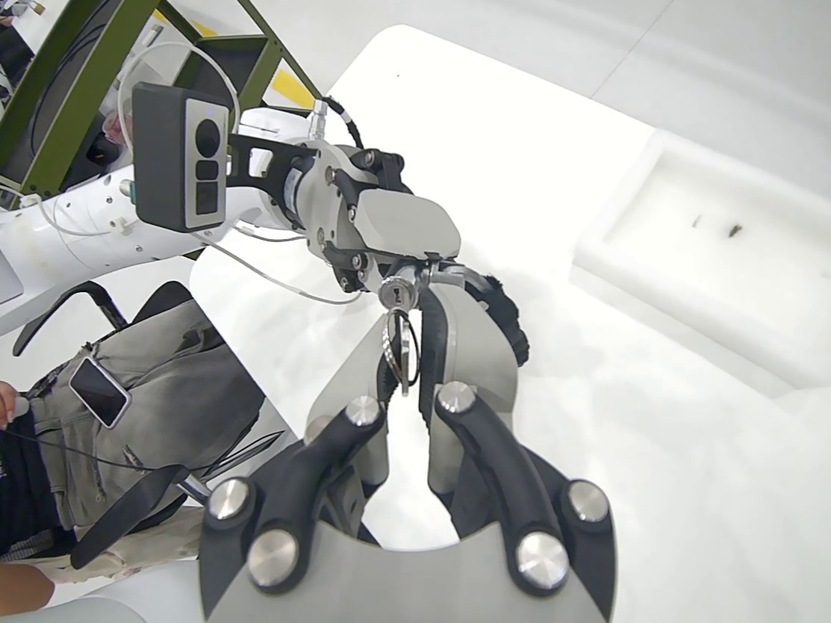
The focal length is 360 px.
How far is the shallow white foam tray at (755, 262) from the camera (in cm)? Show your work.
Physical size ~ 18.6 cm
Edge pixels: (689, 345), (774, 177)
Size in the image = sqrt((774 - 689)**2 + (345 - 177)**2) = 188 px
Distance = focal length * physical size / size in the image = 360 * 18.6 / 188 = 35.6 cm
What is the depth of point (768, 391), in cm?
33.4
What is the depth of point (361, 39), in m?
1.42
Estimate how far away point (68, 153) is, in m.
0.64
